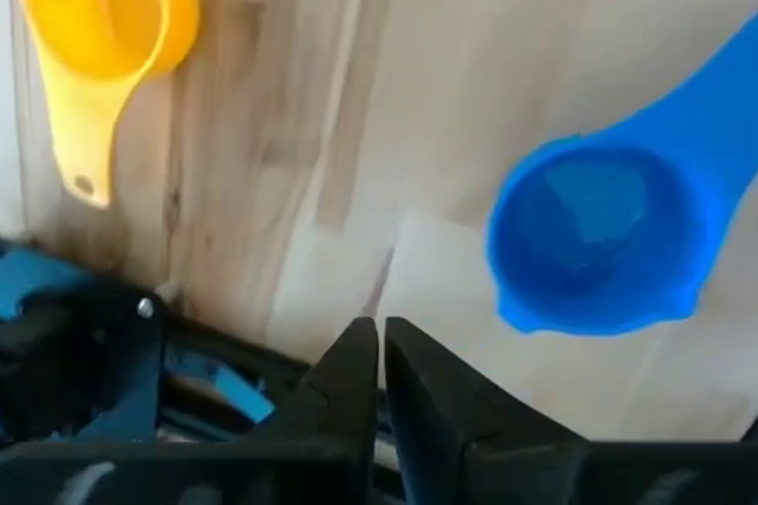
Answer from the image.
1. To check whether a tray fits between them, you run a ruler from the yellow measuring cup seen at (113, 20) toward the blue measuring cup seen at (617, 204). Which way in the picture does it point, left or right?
right
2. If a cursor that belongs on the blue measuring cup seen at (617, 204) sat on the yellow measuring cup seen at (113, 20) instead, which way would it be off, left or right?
left
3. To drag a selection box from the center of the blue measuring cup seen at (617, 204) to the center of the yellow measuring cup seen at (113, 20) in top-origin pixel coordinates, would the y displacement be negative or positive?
negative
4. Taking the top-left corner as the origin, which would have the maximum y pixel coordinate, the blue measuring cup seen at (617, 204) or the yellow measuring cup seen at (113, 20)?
the blue measuring cup
